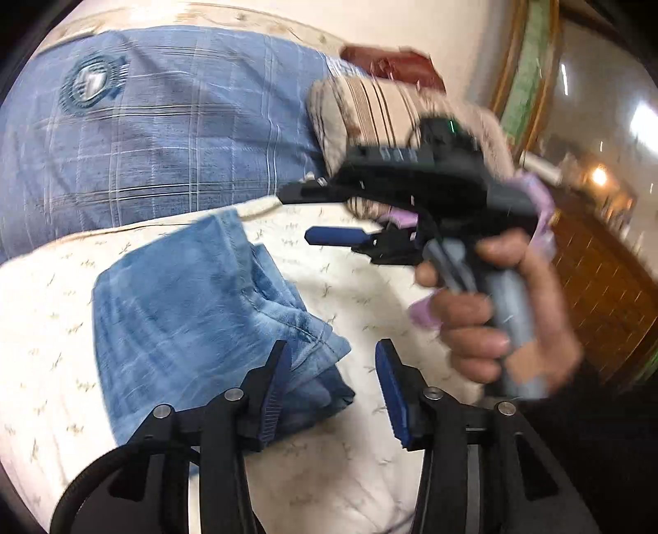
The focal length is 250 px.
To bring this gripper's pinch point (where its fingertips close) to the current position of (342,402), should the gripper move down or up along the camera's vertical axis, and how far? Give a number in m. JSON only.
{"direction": "down", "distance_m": 0.063}

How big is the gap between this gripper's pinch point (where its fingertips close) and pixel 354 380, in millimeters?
104

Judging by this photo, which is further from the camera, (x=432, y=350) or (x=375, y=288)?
(x=375, y=288)

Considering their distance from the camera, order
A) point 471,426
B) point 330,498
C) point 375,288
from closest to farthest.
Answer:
point 471,426
point 330,498
point 375,288

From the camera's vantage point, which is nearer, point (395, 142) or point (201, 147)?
point (201, 147)

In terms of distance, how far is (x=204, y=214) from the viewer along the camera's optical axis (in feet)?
1.207

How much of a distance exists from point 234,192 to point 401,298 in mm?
344

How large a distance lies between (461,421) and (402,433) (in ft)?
0.064

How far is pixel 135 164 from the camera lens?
305 mm

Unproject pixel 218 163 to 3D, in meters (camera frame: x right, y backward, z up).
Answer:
(-0.203, -0.393, 0.208)

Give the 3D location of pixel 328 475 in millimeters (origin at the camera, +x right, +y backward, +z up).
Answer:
(-2, -145, -143)

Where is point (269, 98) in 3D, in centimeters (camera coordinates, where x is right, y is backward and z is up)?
(-12.1, -39.6, 35.2)

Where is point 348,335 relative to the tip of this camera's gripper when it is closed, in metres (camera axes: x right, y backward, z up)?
(0.018, -0.124, -0.022)

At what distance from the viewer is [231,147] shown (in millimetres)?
395

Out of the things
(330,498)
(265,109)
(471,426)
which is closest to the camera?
(471,426)

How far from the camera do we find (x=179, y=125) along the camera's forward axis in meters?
0.327

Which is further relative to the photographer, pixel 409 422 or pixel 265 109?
pixel 265 109

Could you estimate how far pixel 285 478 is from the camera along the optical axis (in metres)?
0.136

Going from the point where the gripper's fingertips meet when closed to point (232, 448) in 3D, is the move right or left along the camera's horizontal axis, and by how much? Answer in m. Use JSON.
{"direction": "left", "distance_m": 0.027}

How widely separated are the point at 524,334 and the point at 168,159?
50.6 cm

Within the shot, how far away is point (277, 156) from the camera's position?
1.473ft

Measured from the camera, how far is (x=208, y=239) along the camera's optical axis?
180 mm

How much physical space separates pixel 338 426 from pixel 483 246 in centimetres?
16.5

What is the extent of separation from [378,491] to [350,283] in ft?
0.778

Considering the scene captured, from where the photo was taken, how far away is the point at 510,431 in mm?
53

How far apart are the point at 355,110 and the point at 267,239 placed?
0.915 ft

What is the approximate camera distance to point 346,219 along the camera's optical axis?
0.449 metres
